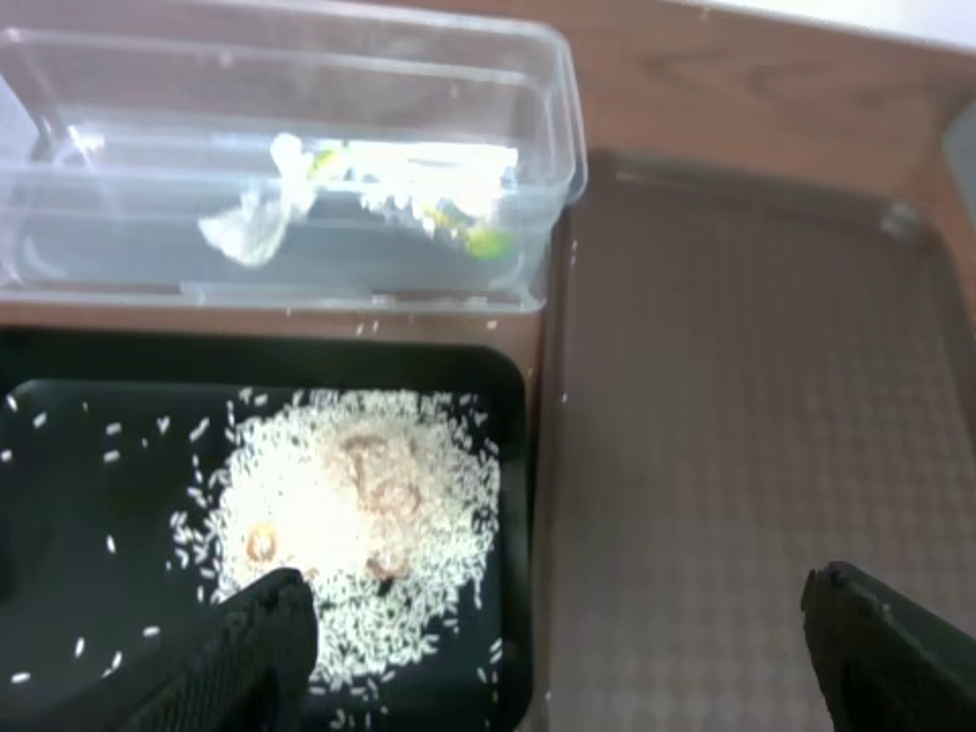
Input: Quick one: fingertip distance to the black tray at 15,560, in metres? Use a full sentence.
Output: The gap from the gripper tips to the black tray at 15,560 is around 0.320 metres.
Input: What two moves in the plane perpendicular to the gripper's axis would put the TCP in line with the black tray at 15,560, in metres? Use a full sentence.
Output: To line the gripper up with the black tray at 15,560 in its own frame, it should move 0.245 metres to the left and 0.136 metres down.
